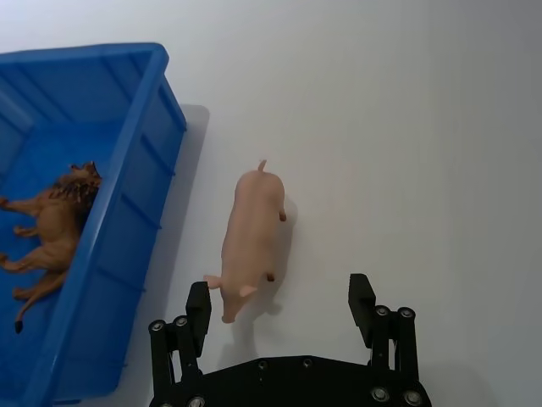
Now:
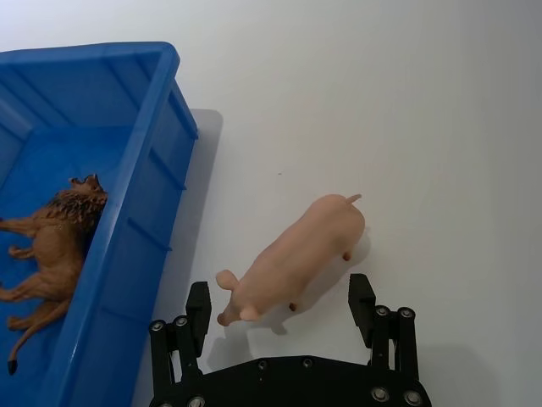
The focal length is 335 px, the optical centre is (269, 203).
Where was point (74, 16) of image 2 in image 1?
[73, 20]
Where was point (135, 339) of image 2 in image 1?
[128, 304]
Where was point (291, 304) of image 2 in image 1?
[268, 275]
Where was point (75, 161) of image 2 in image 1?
[74, 152]
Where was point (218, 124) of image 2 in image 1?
[205, 118]
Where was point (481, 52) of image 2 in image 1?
[442, 53]
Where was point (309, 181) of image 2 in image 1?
[286, 167]
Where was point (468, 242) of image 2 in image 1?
[424, 217]
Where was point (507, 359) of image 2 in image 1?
[453, 315]
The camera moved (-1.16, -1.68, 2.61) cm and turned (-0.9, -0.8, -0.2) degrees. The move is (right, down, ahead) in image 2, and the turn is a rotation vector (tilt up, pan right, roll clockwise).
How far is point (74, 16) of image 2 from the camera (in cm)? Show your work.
Match in image 1: (73, 20)
Lens distortion: small
With the camera's turn undone = (73, 20) rotated by (0.9, 0.8, 0.2) degrees = (78, 14)
Parallax in x = 78 − 74 = 4 px, too small to triangulate
Depth ≈ 38.9 cm
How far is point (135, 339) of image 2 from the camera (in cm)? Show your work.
Match in image 1: (128, 304)
Lens distortion: small
With the camera's turn undone = (128, 304) rotated by (0.9, 0.8, 0.2) degrees = (134, 297)
Parallax in y = 297 − 339 = -42 px
Pixels from centre = 297 − 203 = 94 px
Depth = (focal length × move down − pixels from centre × move ahead) / parallax = (335 × (-1.68) − 94 × 2.61) / (-42) = (-562.8 − 245.34) / (-42) = -808.14 / (-42) = 19.2 cm
